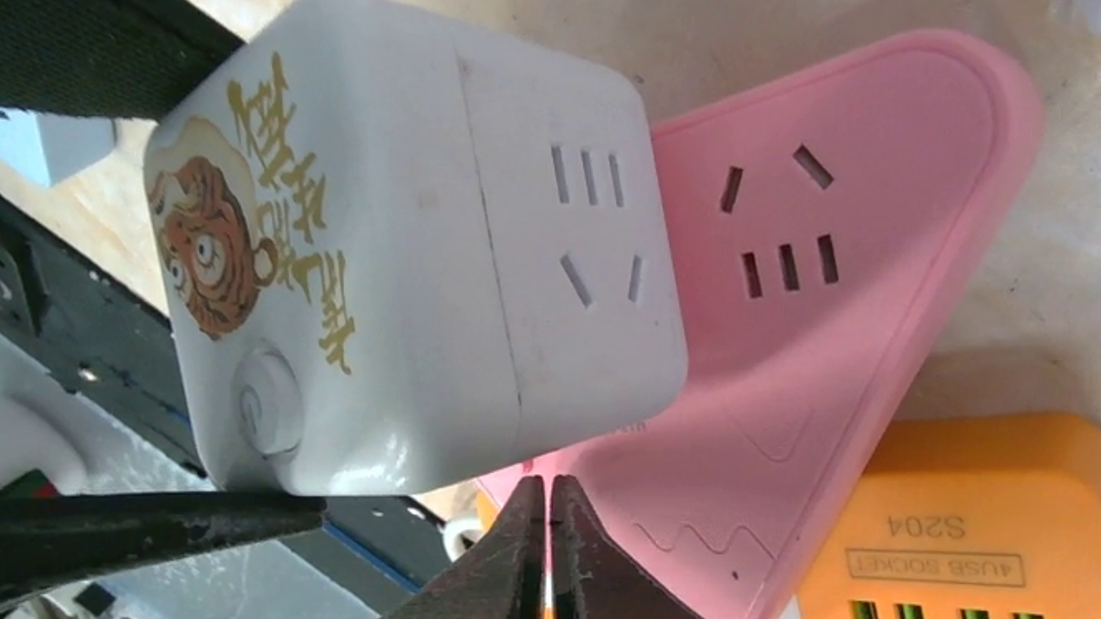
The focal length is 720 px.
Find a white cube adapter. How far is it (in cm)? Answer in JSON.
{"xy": [401, 175], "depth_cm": 7.6}
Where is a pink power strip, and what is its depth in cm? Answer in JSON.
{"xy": [841, 178], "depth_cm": 10.7}
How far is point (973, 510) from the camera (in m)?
0.137
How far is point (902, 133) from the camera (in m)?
0.100
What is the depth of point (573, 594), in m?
0.085
